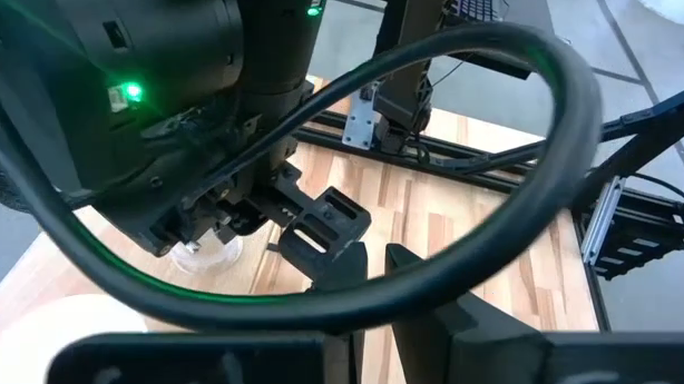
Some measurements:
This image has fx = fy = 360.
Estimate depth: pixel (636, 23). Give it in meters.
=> 3.061 m
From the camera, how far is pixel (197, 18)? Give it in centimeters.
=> 11.0 cm
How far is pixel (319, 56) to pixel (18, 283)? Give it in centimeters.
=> 203.4 cm
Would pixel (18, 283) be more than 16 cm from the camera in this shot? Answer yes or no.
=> yes
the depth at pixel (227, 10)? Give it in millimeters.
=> 118 mm
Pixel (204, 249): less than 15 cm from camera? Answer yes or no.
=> no
